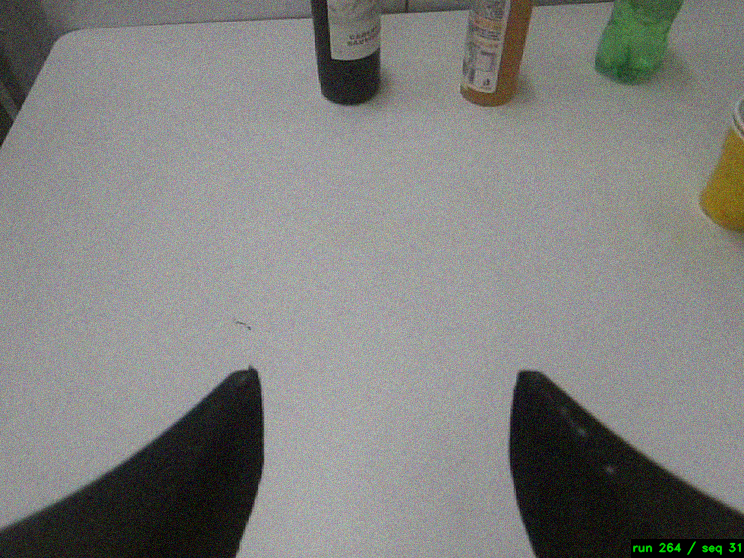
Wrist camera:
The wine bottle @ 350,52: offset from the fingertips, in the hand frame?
left: 2.7 cm, then up: 6.9 cm, then forward: 43.7 cm
